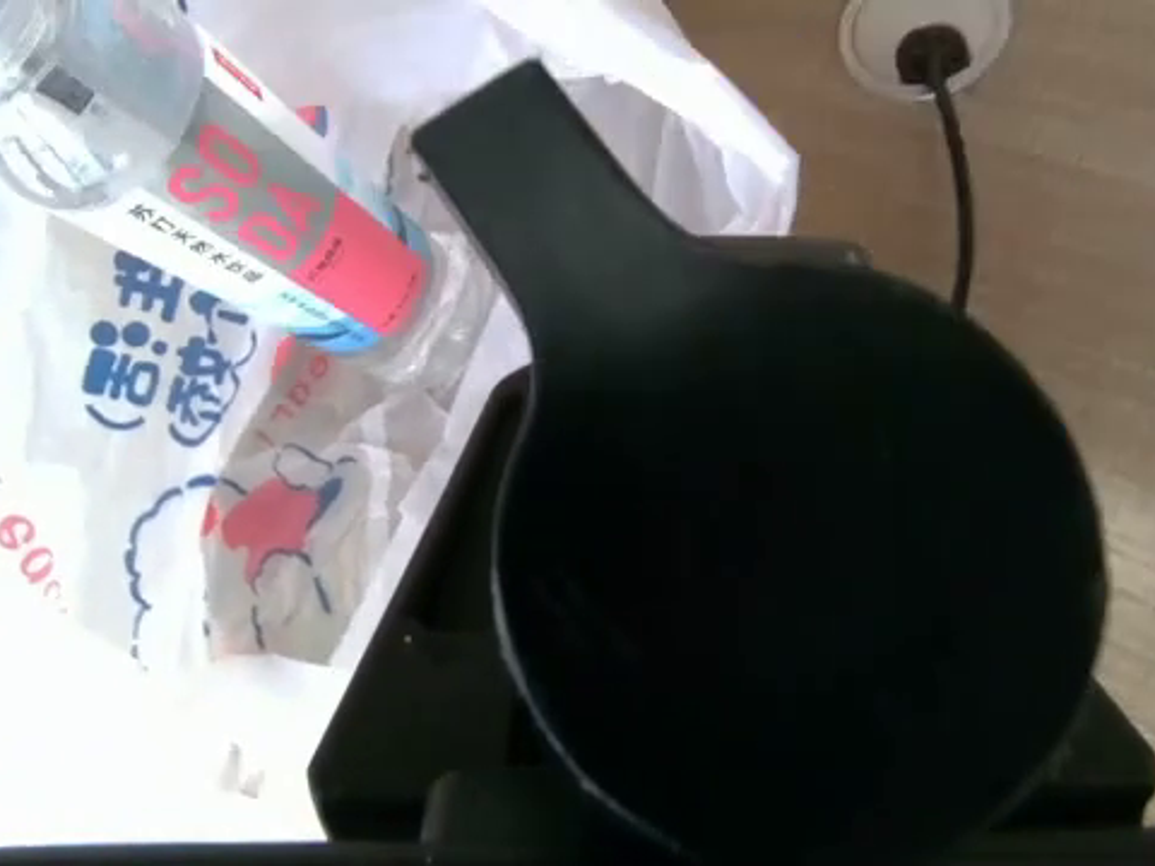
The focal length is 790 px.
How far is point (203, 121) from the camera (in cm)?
18.5
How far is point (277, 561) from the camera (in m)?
0.323
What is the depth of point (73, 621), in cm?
27.1
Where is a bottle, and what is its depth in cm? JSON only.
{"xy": [135, 131], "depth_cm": 17.4}
